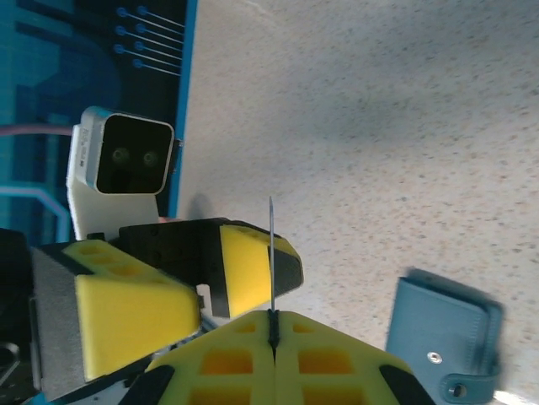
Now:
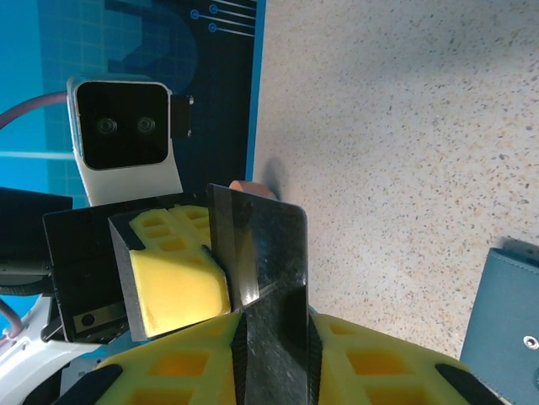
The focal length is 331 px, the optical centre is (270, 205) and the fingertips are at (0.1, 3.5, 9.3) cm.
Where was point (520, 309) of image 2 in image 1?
[424, 328]
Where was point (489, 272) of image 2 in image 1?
[399, 298]
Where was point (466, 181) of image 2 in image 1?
[377, 219]
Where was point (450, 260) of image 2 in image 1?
[367, 289]
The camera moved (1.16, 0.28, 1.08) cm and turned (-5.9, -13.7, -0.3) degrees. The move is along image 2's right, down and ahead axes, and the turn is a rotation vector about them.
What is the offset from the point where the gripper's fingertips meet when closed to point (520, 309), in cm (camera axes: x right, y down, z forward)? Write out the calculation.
Same point in image 1: (424, 328)
Lens distortion: small
Without the rotation = (424, 328) rotated by (5.9, 13.7, 0.3) degrees = (526, 307)
Parallax in x = 526 - 520 = 6 px, too small to triangulate
Depth by eye ≈ 23.2 cm
Right of the camera ≈ 17.8 cm
Down from the camera ≈ 7.3 cm
From the fingertips = (right, down, depth) - fingertips = (17.8, 7.3, 23.2) - (0.1, 3.5, 9.3) = (17.7, 3.8, 13.9) cm
Between the fingers? no
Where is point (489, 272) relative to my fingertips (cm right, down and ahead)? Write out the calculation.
Same point in image 1: (399, 298)
Lens distortion: small
Without the rotation = (399, 298) rotated by (5.9, 13.7, 0.3) degrees = (496, 273)
Parallax in x = 496 - 489 = 7 px, too small to triangulate
Depth by eye ≈ 25.1 cm
Right of the camera ≈ 16.8 cm
Down from the camera ≈ 5.1 cm
From the fingertips = (right, down, depth) - fingertips = (16.8, 5.1, 25.1) - (0.1, 3.5, 9.3) = (16.7, 1.6, 15.8) cm
Between the fingers? no
